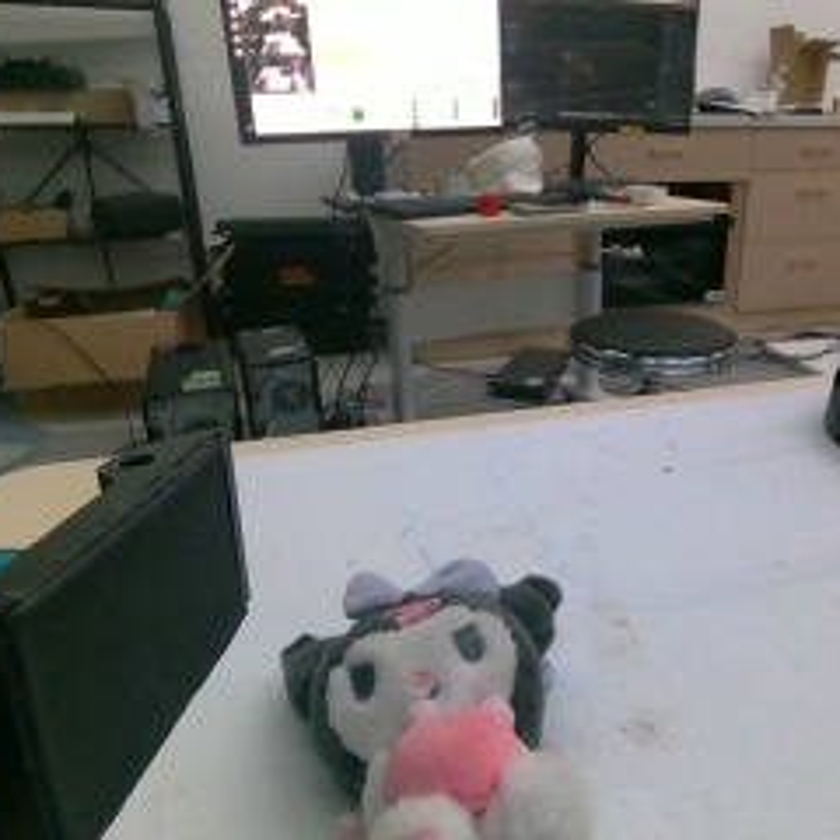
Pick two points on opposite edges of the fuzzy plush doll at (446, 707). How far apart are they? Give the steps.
Actual size ~ 5.9 cm
Endpoints: (314, 724), (543, 695)
Size in the image = sqrt((543 - 314)**2 + (724 - 695)**2) = 231 px
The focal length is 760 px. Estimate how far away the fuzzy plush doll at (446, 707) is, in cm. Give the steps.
Depth = focal length * actual size / size in the image = 760 * 5.9 / 231 = 19.4 cm
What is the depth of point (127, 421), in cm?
222.6
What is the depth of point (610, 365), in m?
1.32
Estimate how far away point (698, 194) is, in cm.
283.4
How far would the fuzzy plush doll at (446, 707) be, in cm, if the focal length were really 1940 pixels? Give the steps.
Depth = focal length * actual size / size in the image = 1940 * 5.9 / 231 = 49.5 cm
